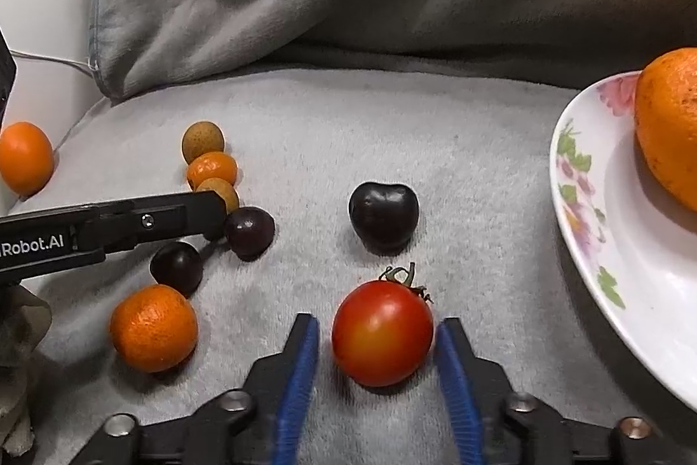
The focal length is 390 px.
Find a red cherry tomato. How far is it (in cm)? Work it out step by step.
Pixel: (382, 336)
Edges: (333, 352), (429, 309)
Size in the image = √((429 - 333)² + (352 - 309)²) = 105 px
Actual size ≈ 3.2 cm
Distance = focal length · actual size / size in the image = 390 · 3.2 / 105 = 11.9 cm
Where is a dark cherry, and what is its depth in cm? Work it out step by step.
Pixel: (248, 226)
Edges: (231, 248), (267, 212)
Size in the image = √((267 - 231)² + (248 - 212)²) = 51 px
Actual size ≈ 2.3 cm
Distance = focal length · actual size / size in the image = 390 · 2.3 / 51 = 17.6 cm
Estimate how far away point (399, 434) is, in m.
0.11
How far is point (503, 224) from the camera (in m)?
0.15
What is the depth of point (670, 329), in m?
0.10
